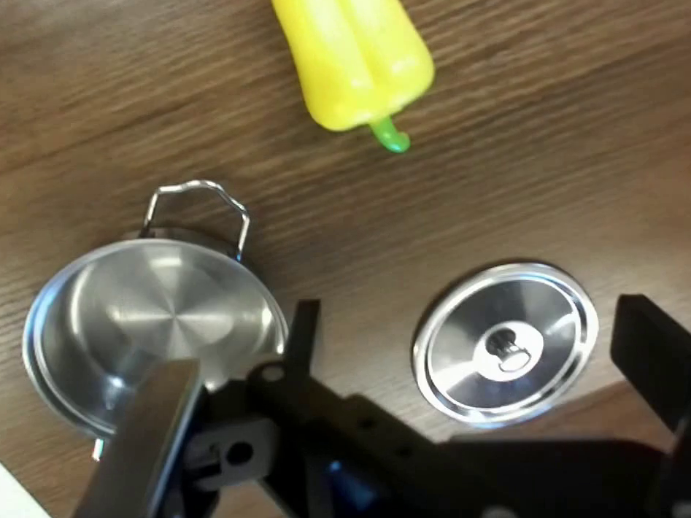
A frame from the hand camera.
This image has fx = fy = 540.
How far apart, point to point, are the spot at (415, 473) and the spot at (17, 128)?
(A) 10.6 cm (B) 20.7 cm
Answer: B
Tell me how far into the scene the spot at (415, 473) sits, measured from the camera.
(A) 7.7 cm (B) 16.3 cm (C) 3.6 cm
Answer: A
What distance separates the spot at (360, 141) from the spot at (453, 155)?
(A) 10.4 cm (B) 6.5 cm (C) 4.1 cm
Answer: C
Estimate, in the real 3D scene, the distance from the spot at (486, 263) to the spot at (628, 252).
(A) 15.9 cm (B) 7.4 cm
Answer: B
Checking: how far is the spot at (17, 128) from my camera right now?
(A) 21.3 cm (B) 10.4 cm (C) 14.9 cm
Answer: A
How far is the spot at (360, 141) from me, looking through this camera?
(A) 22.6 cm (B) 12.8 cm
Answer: A
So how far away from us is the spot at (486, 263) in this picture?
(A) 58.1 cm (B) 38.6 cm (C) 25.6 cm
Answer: C
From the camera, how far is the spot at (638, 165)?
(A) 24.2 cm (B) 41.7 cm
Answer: A
